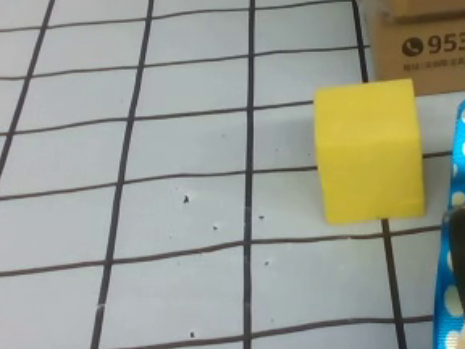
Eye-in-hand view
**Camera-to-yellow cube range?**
roughly 33.1 centimetres

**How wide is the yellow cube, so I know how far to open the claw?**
roughly 3.5 centimetres

